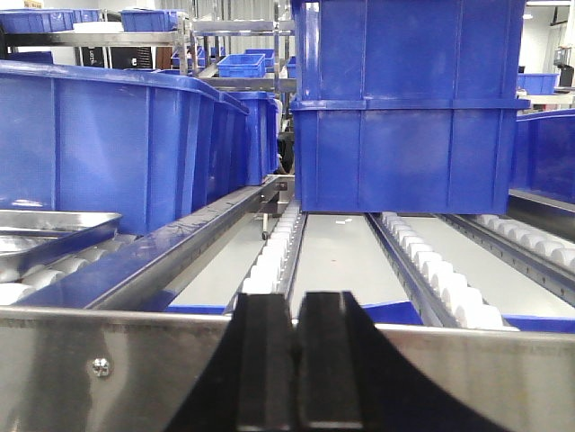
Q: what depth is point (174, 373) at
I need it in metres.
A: Approx. 0.192 metres
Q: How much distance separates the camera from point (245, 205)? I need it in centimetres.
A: Approx. 69.3 centimetres
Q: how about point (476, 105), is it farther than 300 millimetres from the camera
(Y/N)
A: Y
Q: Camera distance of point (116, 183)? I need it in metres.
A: Approx. 0.483 metres
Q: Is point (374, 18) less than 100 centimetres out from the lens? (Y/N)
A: Y
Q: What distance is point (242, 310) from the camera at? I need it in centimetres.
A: Approx. 10.4 centimetres
